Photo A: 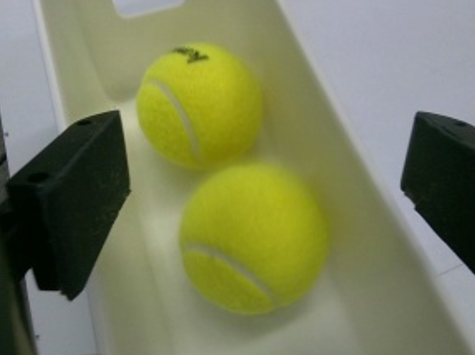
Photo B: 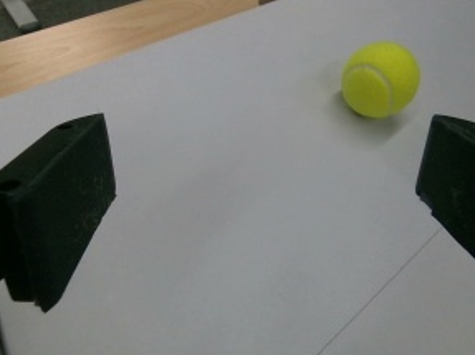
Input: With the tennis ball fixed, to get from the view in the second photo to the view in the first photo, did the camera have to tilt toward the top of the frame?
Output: Yes.
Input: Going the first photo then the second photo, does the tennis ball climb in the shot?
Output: Yes.
